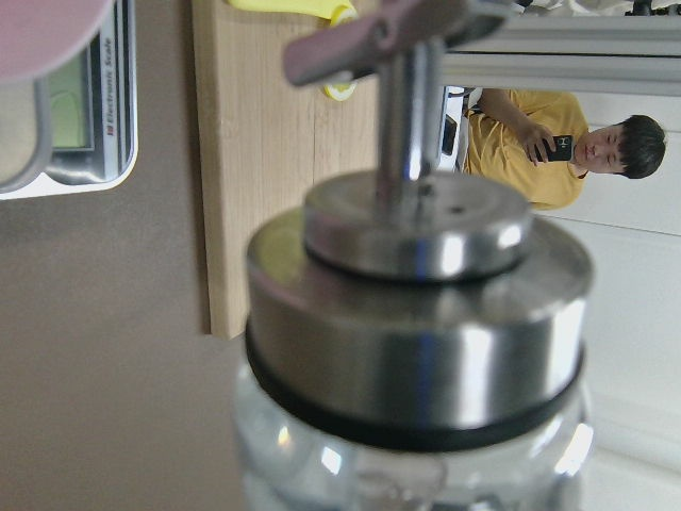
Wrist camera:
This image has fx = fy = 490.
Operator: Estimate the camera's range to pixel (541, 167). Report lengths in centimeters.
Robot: around 179.7 centimeters
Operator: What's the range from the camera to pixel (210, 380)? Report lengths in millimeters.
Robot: around 356 millimeters
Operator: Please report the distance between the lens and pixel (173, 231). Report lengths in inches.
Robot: around 11.7 inches
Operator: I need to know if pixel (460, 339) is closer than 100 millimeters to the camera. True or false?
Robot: false
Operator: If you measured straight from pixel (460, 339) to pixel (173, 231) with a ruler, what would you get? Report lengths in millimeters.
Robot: around 183 millimeters
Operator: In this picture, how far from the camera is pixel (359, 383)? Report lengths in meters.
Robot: around 0.208 meters
